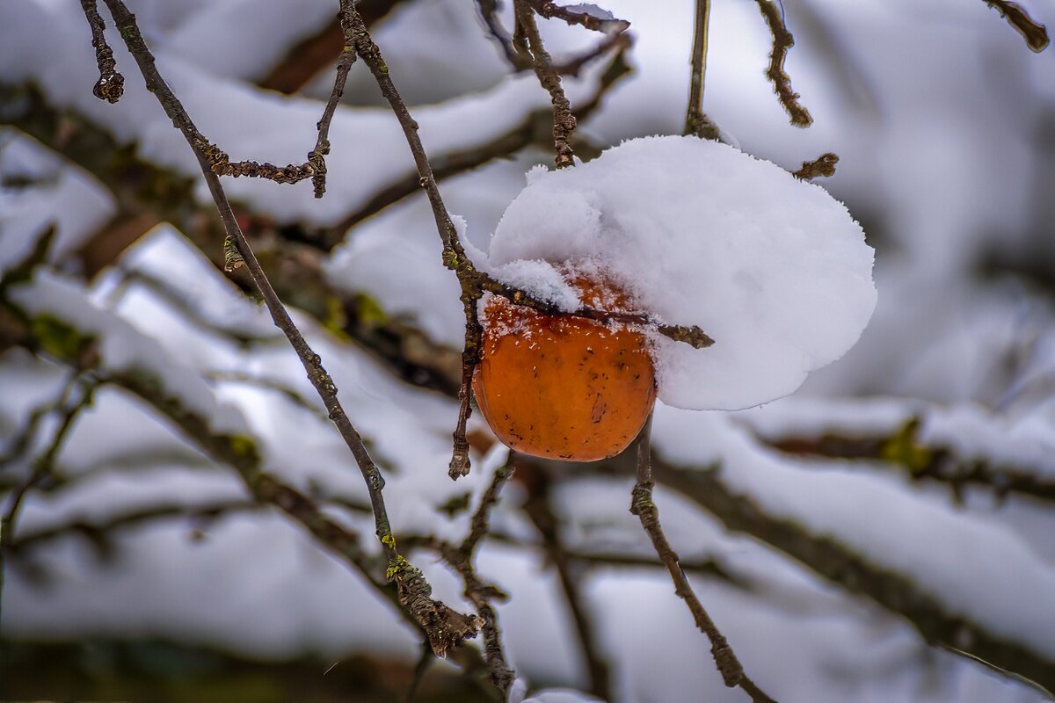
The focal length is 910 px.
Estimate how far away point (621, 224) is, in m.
0.34
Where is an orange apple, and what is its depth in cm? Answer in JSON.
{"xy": [563, 377], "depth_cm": 32.4}
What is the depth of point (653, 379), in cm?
34.8
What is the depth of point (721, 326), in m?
0.33
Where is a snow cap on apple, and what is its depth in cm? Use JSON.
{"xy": [698, 263], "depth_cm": 32.7}
